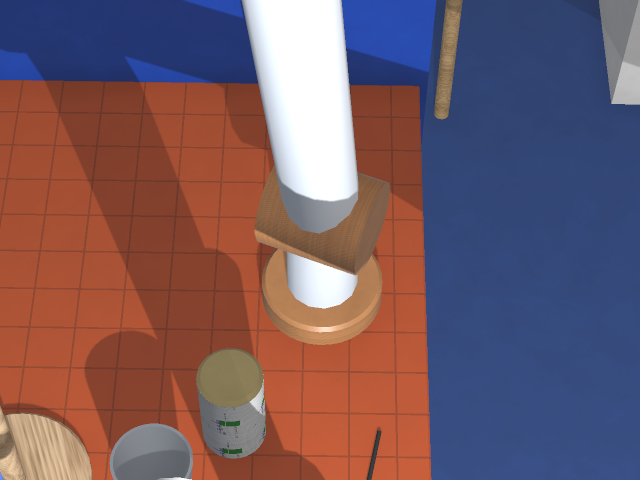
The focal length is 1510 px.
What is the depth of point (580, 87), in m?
2.89
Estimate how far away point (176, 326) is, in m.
1.66
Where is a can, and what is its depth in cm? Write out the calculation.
Position in the image: (232, 402)
Edges: (200, 407), (264, 399)
Apparent size = sqrt((264 - 200)**2 + (407 - 399)**2) = 64 px
Real size ~ 6.3 cm
Depth = focal length * real size / apparent size = 1510 * 6.3 / 64 = 148.6 cm
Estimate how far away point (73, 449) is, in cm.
155.6
